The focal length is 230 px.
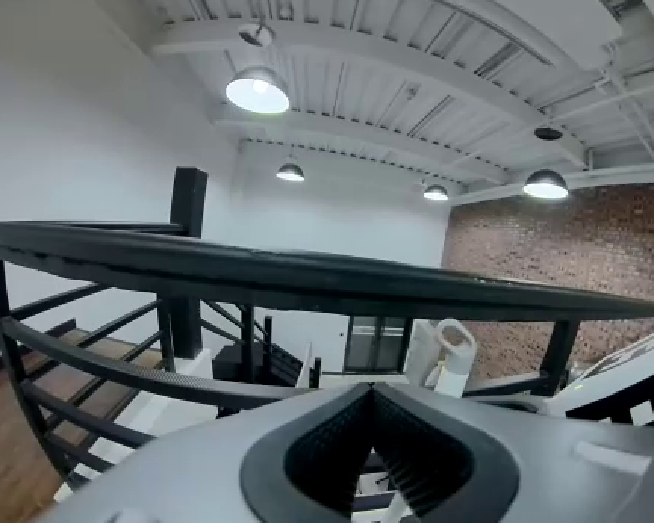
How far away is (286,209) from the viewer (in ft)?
18.020

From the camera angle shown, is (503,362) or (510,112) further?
(503,362)

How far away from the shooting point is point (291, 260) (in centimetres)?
28.7

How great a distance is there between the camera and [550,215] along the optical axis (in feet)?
8.890

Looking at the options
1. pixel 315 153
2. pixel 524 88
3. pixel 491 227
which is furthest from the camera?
pixel 315 153

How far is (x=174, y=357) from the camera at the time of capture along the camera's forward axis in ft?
4.513

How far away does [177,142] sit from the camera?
274.9 cm

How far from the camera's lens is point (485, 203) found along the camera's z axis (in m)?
4.484

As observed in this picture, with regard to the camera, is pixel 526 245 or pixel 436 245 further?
pixel 436 245

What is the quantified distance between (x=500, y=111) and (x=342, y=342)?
590.9 centimetres

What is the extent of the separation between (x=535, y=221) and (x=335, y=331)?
5235 mm

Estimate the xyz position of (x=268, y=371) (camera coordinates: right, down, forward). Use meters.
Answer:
(-1.221, 2.178, 4.323)

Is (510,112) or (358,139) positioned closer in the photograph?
(510,112)

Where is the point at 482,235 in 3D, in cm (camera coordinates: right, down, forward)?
(352.9, -66.3, 450.3)

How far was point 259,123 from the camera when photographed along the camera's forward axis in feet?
11.752

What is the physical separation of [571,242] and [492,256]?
1.804m

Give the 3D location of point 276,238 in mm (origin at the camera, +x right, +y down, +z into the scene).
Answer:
(-1222, -566, 5539)

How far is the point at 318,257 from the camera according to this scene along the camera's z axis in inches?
11.61

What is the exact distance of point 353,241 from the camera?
224.50 inches

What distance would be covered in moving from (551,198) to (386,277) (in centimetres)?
449.4

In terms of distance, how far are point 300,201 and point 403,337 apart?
4840 mm

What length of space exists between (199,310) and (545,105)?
13.444 ft

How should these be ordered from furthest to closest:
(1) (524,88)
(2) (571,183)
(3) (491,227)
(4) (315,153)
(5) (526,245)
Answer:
(4) (315,153)
(3) (491,227)
(5) (526,245)
(2) (571,183)
(1) (524,88)
